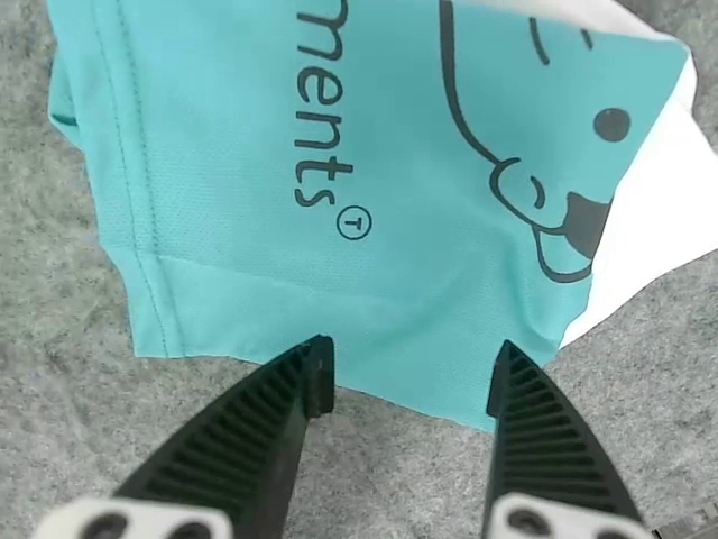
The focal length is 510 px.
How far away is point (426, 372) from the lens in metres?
0.18

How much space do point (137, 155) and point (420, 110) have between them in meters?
0.08

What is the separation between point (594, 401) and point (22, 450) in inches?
11.14

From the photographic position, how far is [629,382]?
23.7 centimetres

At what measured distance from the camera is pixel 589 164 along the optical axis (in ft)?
0.47

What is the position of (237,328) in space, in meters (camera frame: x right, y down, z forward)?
(-0.043, 0.023, 0.186)

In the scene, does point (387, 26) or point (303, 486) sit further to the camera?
point (303, 486)

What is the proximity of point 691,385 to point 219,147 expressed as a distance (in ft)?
0.76

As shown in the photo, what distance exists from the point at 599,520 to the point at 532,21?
0.381ft

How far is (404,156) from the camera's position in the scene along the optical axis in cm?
15.1

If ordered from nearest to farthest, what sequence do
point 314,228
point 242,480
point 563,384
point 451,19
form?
point 242,480 → point 451,19 → point 314,228 → point 563,384

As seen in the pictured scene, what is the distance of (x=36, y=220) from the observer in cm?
21.7

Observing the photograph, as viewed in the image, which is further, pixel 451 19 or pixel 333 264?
pixel 333 264

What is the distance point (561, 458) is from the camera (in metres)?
0.09

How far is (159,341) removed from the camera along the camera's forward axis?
192 mm

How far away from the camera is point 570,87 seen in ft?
0.45

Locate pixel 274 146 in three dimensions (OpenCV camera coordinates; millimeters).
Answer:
(-23, -35, 150)

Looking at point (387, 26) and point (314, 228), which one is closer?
point (387, 26)

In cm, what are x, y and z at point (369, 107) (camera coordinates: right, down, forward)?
(0.4, -4.4, 14.3)

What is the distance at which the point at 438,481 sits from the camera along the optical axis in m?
0.26

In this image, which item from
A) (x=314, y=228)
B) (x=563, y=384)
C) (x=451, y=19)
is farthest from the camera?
(x=563, y=384)

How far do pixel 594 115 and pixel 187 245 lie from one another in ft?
0.41

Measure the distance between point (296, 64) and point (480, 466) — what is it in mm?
208
